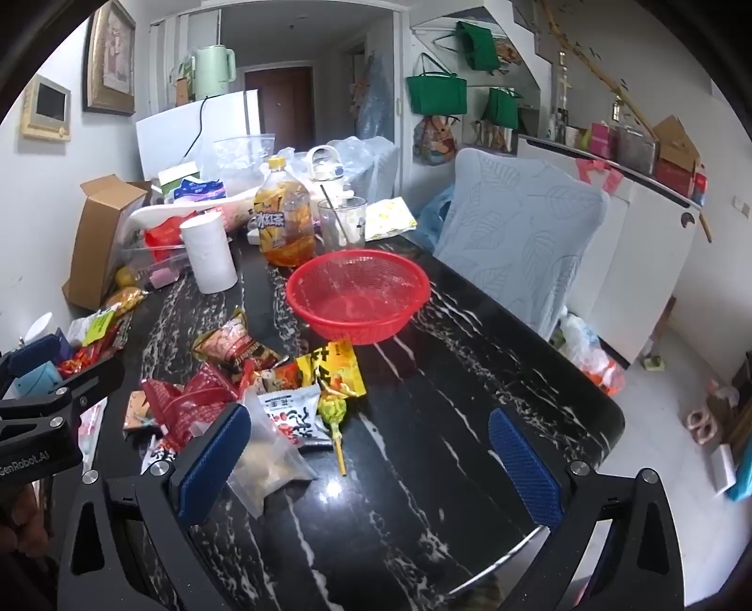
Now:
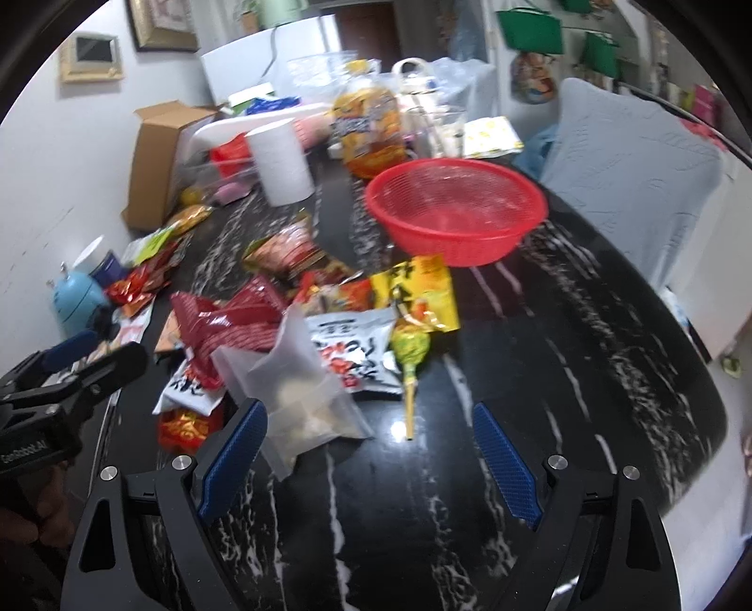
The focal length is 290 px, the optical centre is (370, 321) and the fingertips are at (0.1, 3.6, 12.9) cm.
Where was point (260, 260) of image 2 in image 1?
[208, 350]
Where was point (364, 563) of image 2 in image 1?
[333, 569]
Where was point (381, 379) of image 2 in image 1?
[316, 436]
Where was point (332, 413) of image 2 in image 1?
[286, 463]
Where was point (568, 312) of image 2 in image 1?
[456, 366]
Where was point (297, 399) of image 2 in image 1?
[260, 456]
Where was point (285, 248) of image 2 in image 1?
[229, 341]
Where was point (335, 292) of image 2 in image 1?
[273, 375]
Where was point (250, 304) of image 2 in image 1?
[208, 387]
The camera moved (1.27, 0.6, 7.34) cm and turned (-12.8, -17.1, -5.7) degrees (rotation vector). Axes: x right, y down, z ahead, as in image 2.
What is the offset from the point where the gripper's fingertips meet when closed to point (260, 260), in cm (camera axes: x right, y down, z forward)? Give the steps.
In image 1: (208, 350)
Lens distortion: too large to triangulate
Depth by eye: about 23.7 cm
Right of the camera: about -9.6 cm
Down from the camera: about -5.3 cm
From the fingertips = (right, down, depth) - fingertips = (-9.6, -5.3, 23.7) - (0.1, 3.6, 12.9) = (-9.7, -8.9, 10.8) cm
Between the fingers? no
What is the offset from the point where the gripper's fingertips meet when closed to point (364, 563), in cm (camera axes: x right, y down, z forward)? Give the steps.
In image 1: (333, 569)
Lens distortion: too large to triangulate
Depth by eye: about 12.3 cm
Right of the camera: about -0.4 cm
Down from the camera: about 13.9 cm
From the fingertips = (right, down, depth) - fingertips = (-0.4, 13.9, 12.3) - (0.1, 3.6, 12.9) = (-0.5, 10.3, -0.6) cm
Between the fingers? no
